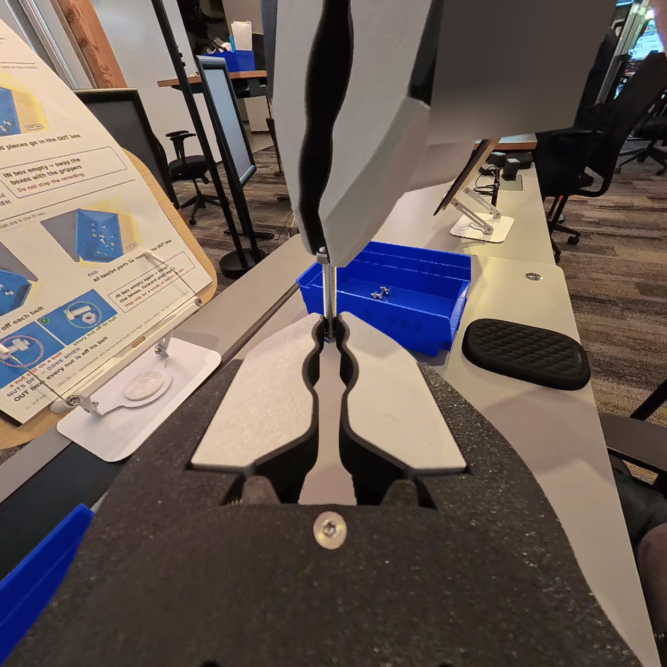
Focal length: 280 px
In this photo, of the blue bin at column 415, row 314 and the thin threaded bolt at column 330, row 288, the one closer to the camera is the thin threaded bolt.
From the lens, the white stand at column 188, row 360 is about 52.7 centimetres away.
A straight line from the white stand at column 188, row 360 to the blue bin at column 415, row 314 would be 42.0 centimetres long.
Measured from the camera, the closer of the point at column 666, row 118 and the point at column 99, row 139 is the point at column 99, row 139.
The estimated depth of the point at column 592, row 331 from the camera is 149.2 centimetres.
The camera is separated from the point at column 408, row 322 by 46.3 centimetres.
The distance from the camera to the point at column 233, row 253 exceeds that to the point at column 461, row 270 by 175.7 centimetres.
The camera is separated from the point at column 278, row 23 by 9.2 centimetres.
